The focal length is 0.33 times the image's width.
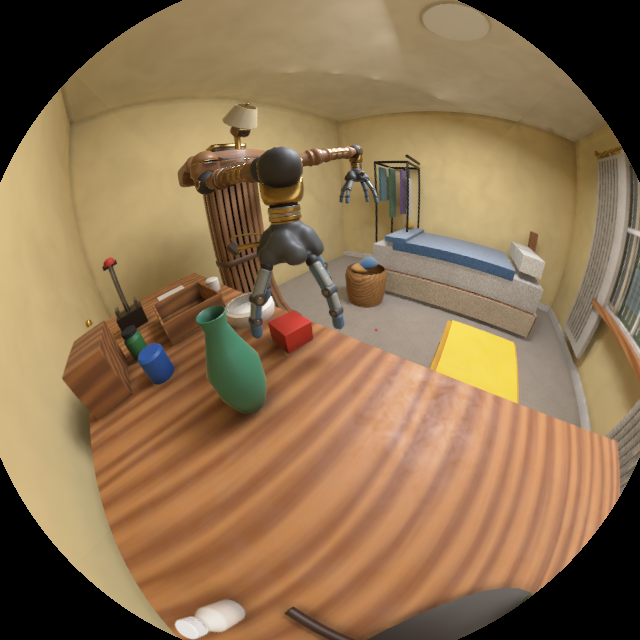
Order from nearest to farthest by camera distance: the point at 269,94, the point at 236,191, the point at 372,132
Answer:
1. the point at 236,191
2. the point at 269,94
3. the point at 372,132

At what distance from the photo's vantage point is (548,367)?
111.3 centimetres

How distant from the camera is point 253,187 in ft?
3.612

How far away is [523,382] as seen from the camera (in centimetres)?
109.7

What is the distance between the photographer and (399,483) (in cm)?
20.1

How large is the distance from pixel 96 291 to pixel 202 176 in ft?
4.937

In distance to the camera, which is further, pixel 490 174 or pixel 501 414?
pixel 490 174

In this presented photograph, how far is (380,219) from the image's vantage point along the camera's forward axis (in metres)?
3.118

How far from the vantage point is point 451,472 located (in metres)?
0.195

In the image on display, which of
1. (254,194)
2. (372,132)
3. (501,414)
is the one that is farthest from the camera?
(372,132)

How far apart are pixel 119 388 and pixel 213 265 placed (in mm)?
2027

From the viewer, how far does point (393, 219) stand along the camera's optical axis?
9.760 feet

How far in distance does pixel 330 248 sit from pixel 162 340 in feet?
11.111

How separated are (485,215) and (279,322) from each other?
3173mm

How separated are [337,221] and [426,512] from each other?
386.4 cm

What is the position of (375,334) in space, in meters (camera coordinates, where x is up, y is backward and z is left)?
(-0.130, -1.838, -0.498)

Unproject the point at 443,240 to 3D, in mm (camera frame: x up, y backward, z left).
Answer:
(995, -2184, -1546)

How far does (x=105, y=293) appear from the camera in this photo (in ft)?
3.845

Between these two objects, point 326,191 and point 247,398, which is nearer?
point 247,398

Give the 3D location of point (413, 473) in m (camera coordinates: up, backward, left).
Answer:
(-0.206, -0.209, -0.125)

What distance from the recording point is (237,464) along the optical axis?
0.238 m

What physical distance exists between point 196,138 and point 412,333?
290.3cm

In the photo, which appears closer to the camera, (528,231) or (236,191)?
(236,191)
